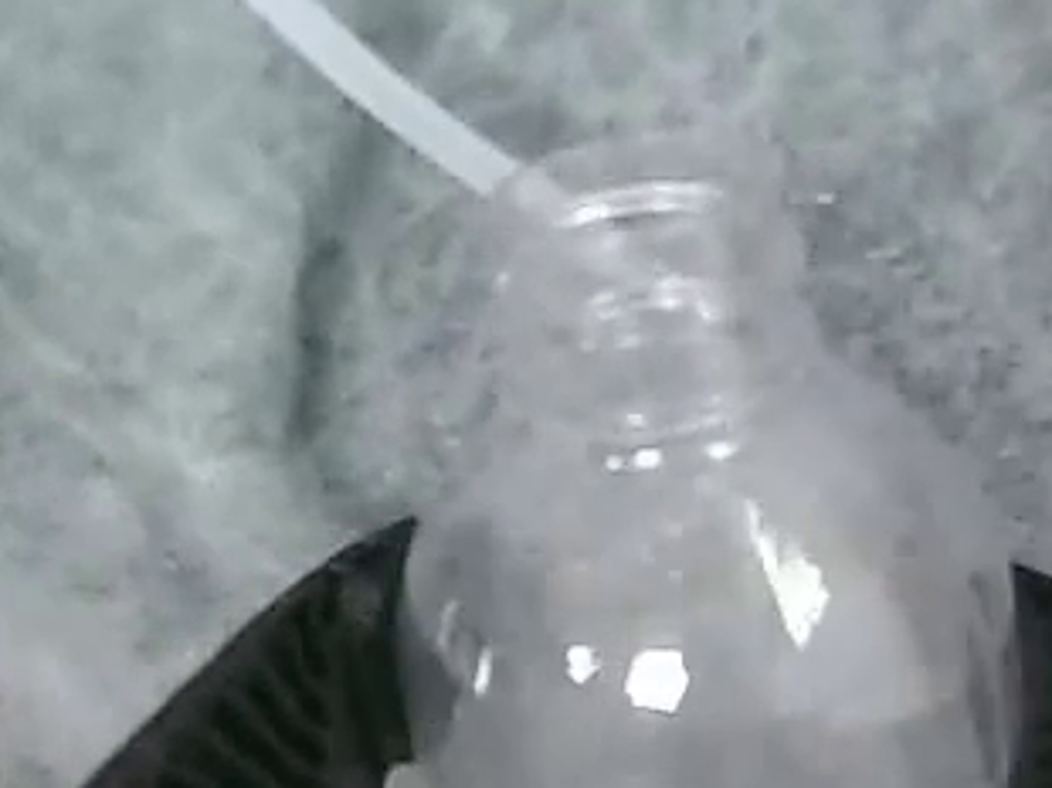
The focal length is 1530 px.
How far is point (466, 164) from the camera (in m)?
0.110
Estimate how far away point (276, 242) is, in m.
0.110
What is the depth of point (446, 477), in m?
0.115
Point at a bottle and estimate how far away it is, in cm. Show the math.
Pixel: (704, 630)
Endpoints: (402, 647), (1009, 647)
Size in the image = 1009 - 402 = 607 px
True size ≈ 4.7 cm
Depth = focal length * true size / size in the image = 1530 * 4.7 / 607 = 11.8 cm
